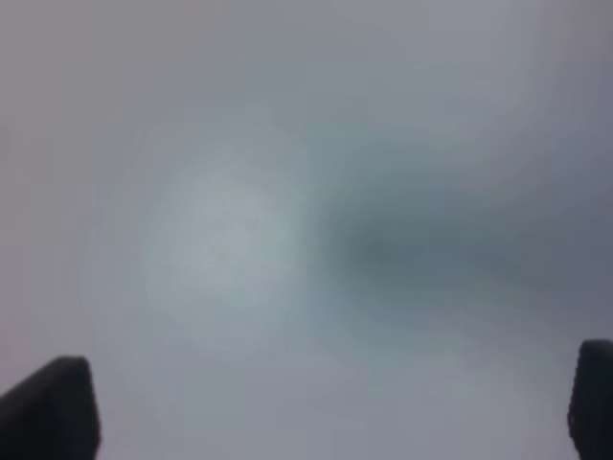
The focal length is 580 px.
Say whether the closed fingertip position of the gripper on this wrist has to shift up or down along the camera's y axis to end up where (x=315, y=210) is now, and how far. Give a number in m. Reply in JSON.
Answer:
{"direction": "up", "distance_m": 0.039}

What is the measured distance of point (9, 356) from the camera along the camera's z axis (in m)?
0.28

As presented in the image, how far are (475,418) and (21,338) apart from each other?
20.9cm

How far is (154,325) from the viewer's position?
26.7 centimetres

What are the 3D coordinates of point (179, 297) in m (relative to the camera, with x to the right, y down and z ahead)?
(-0.058, 0.030, 0.264)

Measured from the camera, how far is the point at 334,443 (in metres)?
0.26

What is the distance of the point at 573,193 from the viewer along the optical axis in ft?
0.77

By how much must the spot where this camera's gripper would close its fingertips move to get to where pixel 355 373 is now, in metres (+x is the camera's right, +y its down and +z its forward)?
(0.018, 0.033, 0.137)

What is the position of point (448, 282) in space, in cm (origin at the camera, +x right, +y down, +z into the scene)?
(5.9, 2.2, 24.6)

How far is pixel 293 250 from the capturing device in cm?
25.3

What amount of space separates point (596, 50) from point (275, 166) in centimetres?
13.3

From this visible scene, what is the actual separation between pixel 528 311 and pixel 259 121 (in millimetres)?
137

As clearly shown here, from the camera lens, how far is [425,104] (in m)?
0.24

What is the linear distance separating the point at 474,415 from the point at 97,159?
19.8cm

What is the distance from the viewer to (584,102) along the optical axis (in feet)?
0.75

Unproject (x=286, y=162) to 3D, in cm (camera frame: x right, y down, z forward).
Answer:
(-0.9, -2.9, 24.8)

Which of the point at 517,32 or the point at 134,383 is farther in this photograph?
the point at 134,383

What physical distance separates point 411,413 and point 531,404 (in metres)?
0.05

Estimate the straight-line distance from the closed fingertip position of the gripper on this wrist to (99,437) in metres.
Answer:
0.05

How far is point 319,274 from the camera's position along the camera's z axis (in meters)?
0.25

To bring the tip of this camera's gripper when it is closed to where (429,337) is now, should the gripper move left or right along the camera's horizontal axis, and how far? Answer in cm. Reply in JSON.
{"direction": "right", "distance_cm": 4.9}

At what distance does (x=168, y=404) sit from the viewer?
0.27m

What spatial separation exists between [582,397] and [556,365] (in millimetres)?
140
